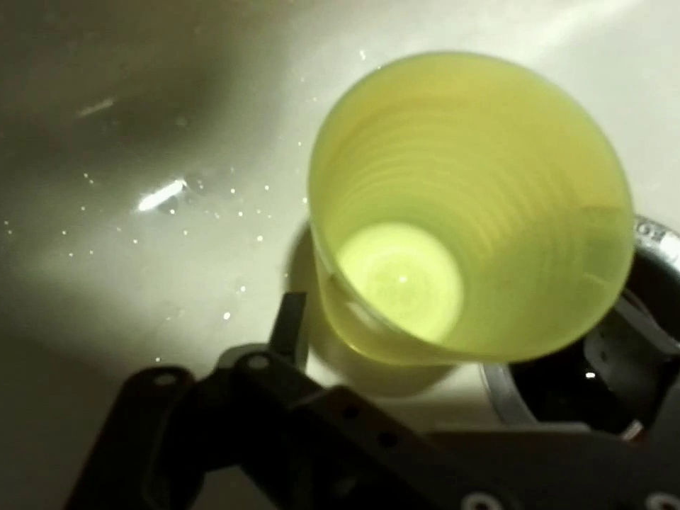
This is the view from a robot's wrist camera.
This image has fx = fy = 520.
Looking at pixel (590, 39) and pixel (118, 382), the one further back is pixel (590, 39).
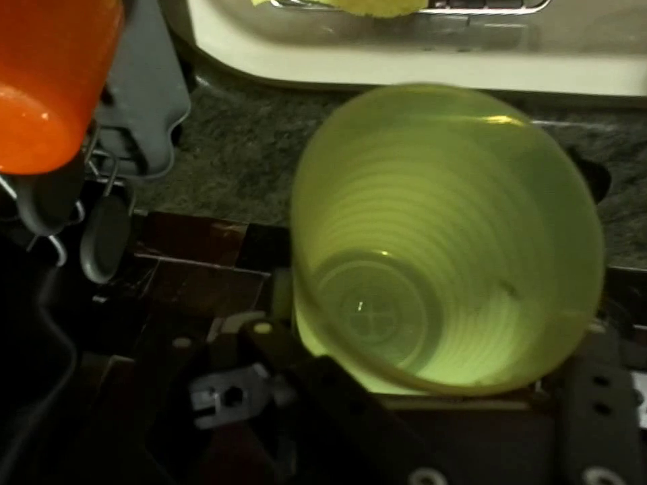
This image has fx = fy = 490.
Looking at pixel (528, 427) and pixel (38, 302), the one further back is pixel (38, 302).
